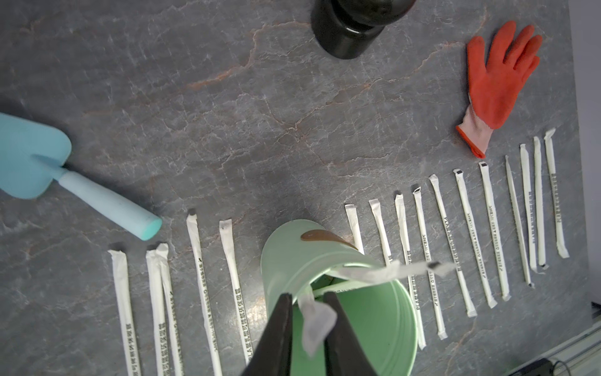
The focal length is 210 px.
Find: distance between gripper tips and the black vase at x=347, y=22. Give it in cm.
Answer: 27.1 centimetres.
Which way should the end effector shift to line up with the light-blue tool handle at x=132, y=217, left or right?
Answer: Left.
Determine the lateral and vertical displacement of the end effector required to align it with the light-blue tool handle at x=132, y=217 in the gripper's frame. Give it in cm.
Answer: Left: 17.5 centimetres, then down: 3.7 centimetres.
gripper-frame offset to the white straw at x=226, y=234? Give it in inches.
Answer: Left: 3.7 inches, then down: 3.2 inches, then forward: 5.8 inches.
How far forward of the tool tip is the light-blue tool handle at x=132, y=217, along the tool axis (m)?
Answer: 0.117 metres.
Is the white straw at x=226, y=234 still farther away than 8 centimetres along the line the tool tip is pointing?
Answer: Yes.
